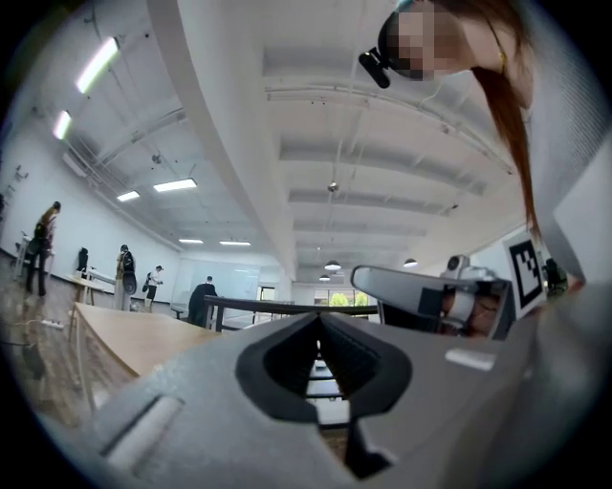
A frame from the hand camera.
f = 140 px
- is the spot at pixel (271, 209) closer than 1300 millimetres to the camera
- No
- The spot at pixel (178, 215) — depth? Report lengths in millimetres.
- Somewhere near 4048 millimetres.
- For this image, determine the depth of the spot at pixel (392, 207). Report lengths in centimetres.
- About 359.0 centimetres from the camera.
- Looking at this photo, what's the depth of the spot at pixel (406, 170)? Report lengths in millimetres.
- The camera is 2389 millimetres from the spot at pixel (406, 170).
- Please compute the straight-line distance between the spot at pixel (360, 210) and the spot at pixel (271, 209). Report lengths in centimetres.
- Somewhere around 271.3 centimetres.
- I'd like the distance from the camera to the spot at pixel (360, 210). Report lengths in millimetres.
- Around 4039 millimetres.
